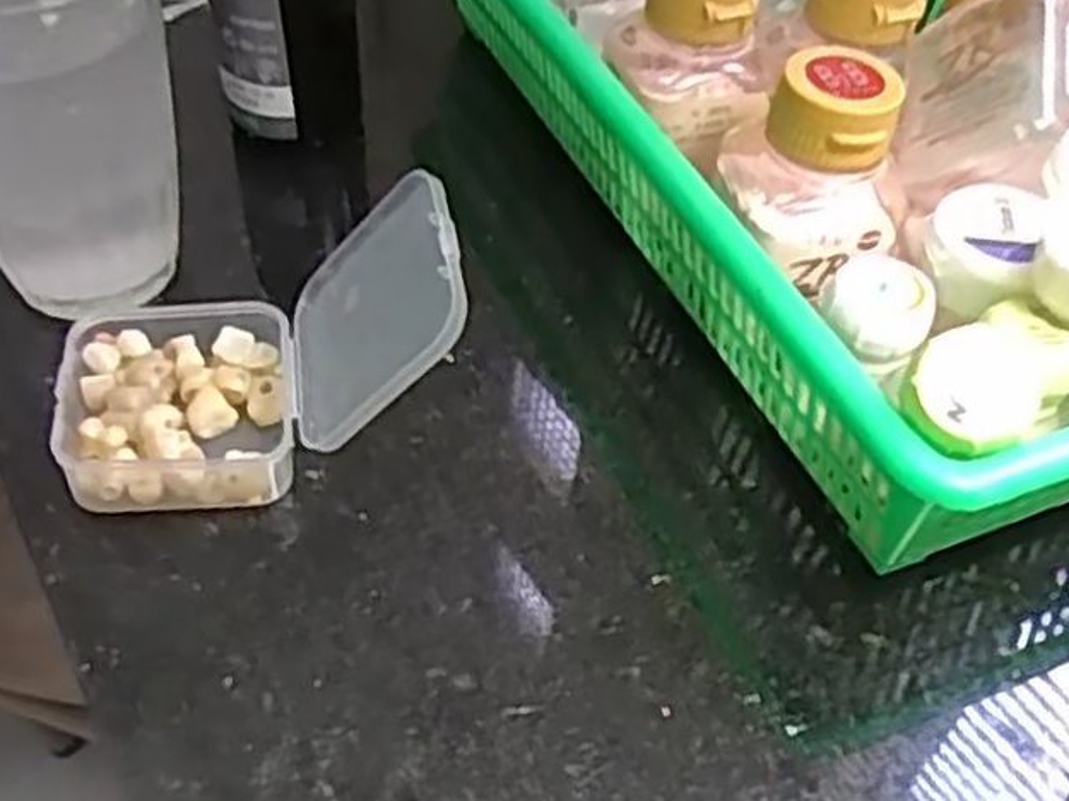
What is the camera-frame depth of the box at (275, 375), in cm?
27.3
